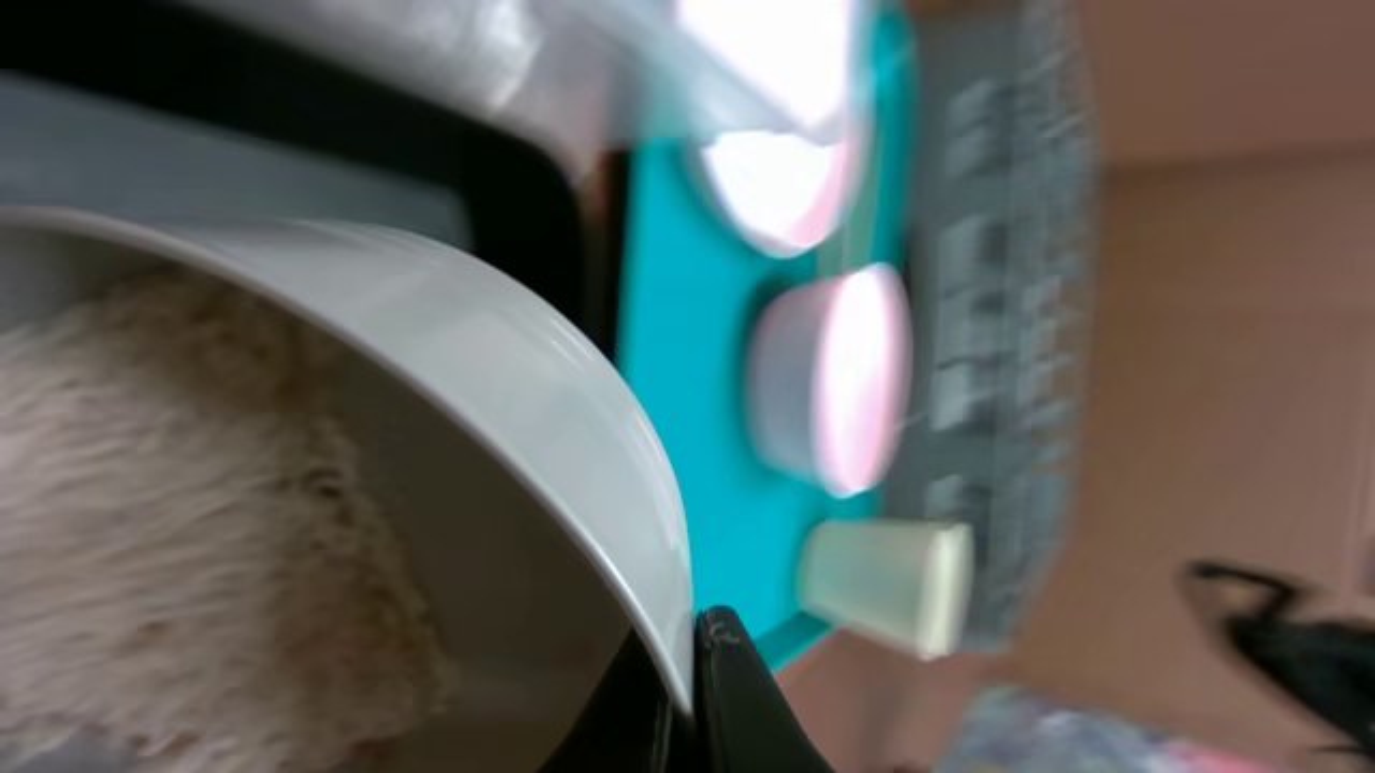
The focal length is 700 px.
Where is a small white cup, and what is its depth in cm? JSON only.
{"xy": [886, 572], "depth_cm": 40.0}
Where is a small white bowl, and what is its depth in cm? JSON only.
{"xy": [832, 331], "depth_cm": 32.8}
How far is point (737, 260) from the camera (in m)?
0.342
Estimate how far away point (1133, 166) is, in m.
0.942
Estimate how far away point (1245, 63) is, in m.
0.678
